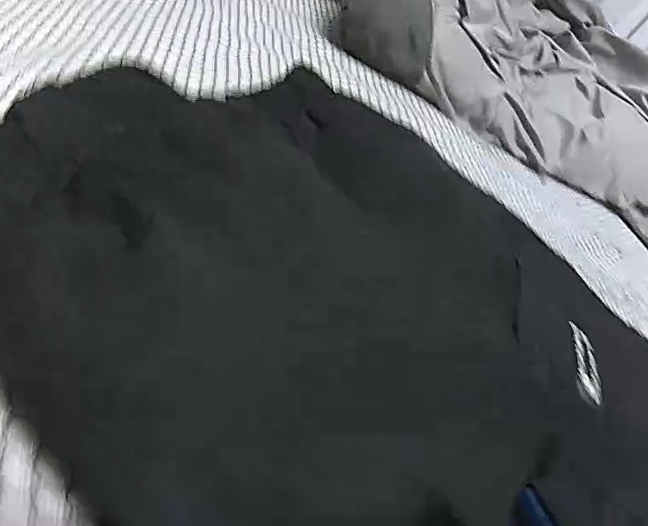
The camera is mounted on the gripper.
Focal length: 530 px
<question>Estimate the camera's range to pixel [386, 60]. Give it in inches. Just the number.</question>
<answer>23.0</answer>
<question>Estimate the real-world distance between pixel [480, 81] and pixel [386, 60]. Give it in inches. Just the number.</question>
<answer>5.5</answer>
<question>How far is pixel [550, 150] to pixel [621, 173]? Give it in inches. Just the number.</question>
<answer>5.3</answer>
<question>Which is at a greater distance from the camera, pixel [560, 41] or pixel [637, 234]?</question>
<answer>pixel [560, 41]</answer>
